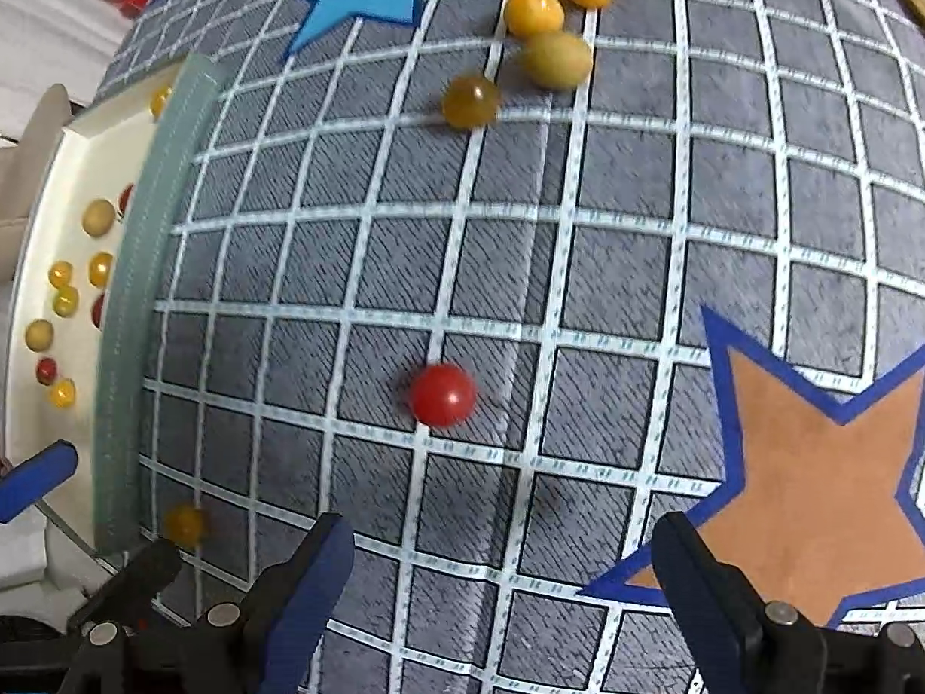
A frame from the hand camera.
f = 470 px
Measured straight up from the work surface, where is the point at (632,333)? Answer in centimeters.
0.0
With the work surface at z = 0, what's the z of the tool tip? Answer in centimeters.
2.5
